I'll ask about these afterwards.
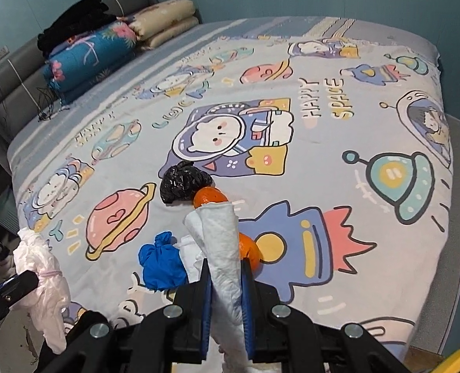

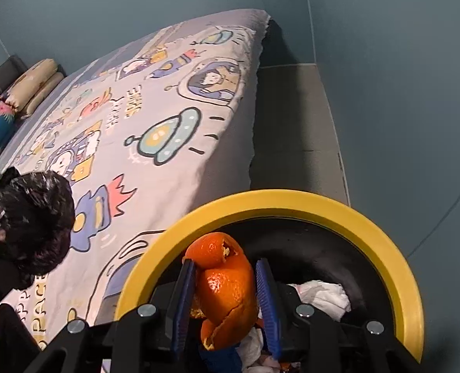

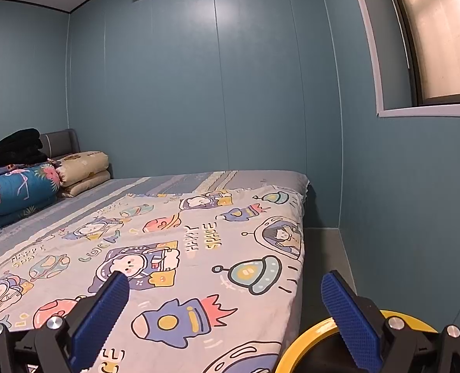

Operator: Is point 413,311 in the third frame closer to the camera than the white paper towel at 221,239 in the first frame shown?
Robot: no
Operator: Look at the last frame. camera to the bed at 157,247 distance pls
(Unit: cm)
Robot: approximately 72.8 centimetres
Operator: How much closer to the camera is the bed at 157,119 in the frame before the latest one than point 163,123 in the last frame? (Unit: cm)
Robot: 141.9 centimetres
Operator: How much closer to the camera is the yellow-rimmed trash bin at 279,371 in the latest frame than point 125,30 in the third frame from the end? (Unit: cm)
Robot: 99.8 centimetres
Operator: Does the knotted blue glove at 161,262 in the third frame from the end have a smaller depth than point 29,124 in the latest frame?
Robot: yes
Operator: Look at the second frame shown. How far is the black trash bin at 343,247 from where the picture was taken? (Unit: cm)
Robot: approximately 20.7 centimetres
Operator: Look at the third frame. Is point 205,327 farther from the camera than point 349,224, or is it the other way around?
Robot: point 349,224
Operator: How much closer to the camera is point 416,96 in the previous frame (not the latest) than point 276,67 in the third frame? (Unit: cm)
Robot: 132.8 centimetres
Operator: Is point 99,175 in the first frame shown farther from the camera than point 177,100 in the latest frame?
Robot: no
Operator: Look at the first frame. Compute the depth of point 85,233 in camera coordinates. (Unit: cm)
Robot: approximately 40.7 centimetres
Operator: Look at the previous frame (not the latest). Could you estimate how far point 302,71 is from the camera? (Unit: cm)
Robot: approximately 140.3 centimetres
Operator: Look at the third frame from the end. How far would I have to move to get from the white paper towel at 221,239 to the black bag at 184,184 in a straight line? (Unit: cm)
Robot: approximately 27.3 centimetres
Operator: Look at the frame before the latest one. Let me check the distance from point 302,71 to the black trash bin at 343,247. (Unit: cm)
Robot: approximately 149.9 centimetres
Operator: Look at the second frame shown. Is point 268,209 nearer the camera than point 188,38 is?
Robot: yes
